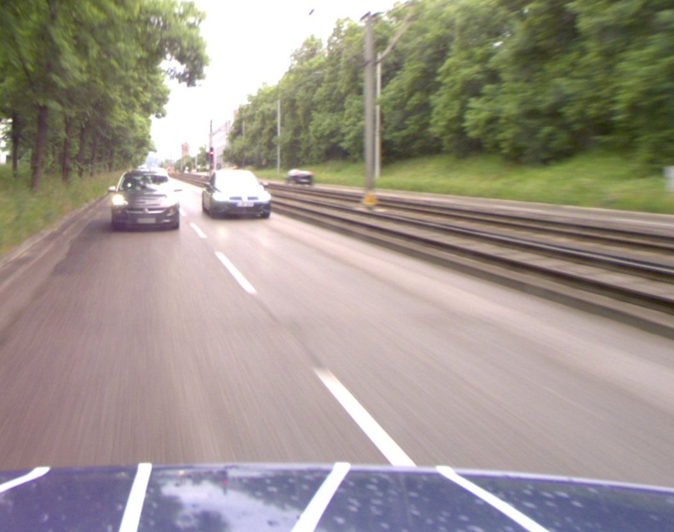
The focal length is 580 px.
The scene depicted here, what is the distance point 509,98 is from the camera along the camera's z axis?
128 feet

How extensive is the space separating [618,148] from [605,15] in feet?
24.3

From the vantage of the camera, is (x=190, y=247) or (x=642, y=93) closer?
(x=190, y=247)

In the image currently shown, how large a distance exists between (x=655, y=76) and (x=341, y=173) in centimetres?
3400

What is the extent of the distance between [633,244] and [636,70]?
17.5m

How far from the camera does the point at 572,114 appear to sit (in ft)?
110

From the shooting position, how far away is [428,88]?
49.1 metres

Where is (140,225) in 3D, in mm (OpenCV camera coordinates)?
(-4569, -824, 13100)

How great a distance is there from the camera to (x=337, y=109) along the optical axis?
68600 mm

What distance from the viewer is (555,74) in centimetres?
3586

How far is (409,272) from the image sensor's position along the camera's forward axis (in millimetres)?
9890

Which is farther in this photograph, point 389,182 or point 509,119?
point 389,182

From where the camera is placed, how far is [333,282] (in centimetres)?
879

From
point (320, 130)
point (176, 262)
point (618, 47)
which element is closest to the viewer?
point (176, 262)

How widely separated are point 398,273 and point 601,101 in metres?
26.0

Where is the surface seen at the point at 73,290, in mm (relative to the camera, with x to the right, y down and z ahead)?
(-3615, 428, 7594)

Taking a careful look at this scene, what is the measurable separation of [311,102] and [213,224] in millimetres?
62328

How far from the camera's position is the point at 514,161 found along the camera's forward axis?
38931 millimetres

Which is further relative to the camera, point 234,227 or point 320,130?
point 320,130

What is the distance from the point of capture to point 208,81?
17.7 m

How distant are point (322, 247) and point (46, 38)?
916cm

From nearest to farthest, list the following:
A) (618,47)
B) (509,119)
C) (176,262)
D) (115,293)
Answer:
(115,293) → (176,262) → (618,47) → (509,119)

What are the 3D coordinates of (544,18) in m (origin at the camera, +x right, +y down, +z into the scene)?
(10.27, -13.08, 34.08)
